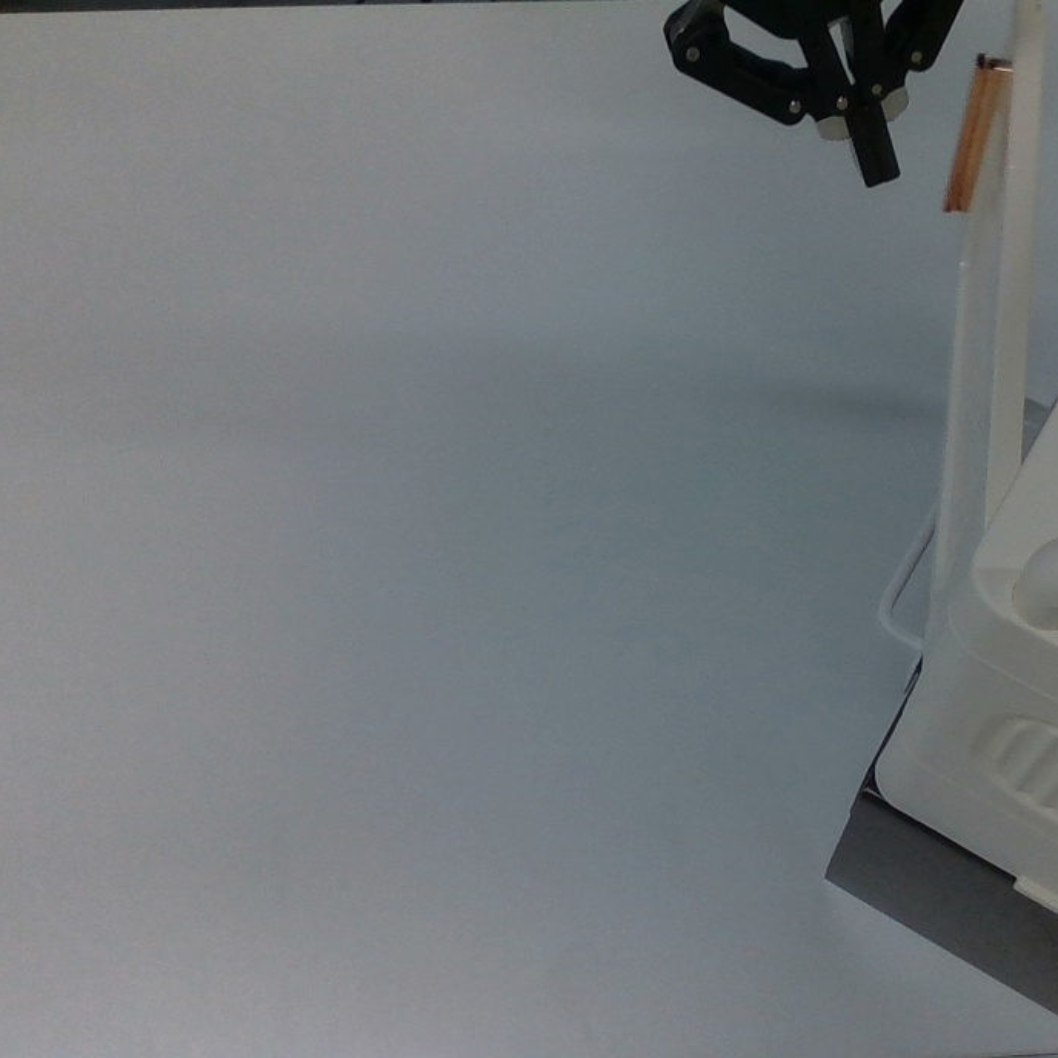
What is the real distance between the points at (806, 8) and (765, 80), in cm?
3.3
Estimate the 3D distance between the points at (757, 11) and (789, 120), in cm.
4.7
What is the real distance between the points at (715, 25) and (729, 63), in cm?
1.5
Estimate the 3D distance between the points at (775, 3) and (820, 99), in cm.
4.3
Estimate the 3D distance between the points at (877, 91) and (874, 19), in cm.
3.3
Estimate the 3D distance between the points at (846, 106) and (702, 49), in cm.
6.4
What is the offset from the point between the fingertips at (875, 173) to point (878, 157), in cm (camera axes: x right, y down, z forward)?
-0.1, -0.2, -1.7
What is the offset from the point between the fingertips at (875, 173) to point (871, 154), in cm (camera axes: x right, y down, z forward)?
-0.4, -0.3, -1.7
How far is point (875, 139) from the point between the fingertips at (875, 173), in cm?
2.5
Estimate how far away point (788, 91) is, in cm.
53.2
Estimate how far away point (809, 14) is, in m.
0.506
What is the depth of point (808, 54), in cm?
51.7
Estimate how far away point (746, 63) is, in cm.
52.3
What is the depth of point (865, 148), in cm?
55.5
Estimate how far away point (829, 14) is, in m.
0.514
